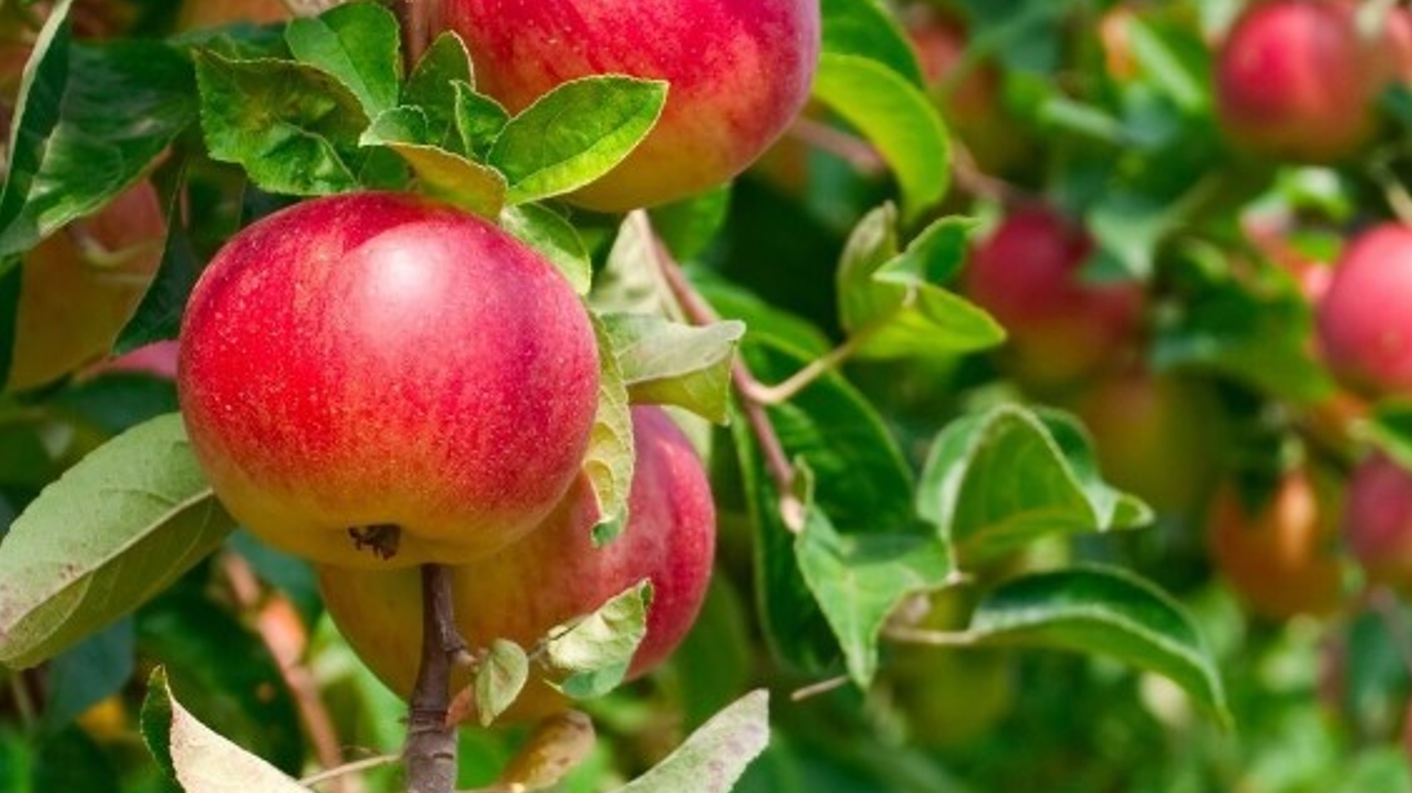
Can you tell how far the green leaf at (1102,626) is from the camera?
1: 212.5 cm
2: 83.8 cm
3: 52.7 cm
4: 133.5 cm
2
